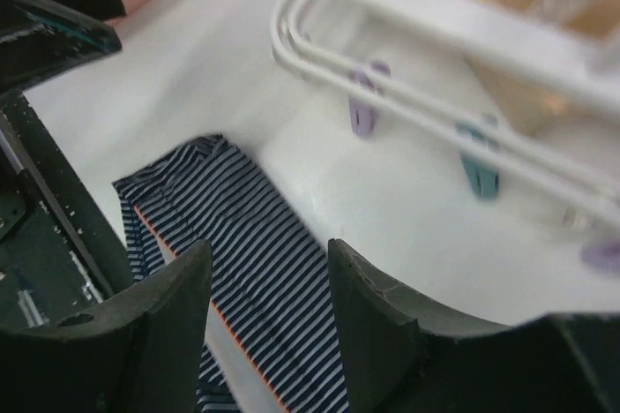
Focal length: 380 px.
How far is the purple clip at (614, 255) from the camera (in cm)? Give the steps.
Physical size ≈ 1.8 cm
Opposite edges: (614, 270), (615, 240)
Size in pixels = √((615 − 614)² + (270 − 240)²) = 30 px
Depth = focal length × physical size / size in pixels = 380 × 1.8 / 30 = 22.8 cm
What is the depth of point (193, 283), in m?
0.109
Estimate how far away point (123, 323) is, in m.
0.070
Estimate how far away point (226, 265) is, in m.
0.293
